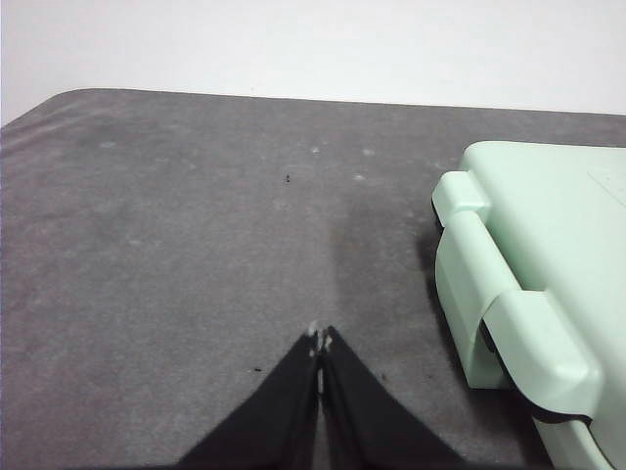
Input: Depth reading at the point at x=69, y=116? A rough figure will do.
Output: 576 millimetres
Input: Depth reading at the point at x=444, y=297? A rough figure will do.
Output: 281 millimetres
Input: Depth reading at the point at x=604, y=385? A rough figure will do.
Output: 161 millimetres
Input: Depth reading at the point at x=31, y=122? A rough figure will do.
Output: 550 millimetres
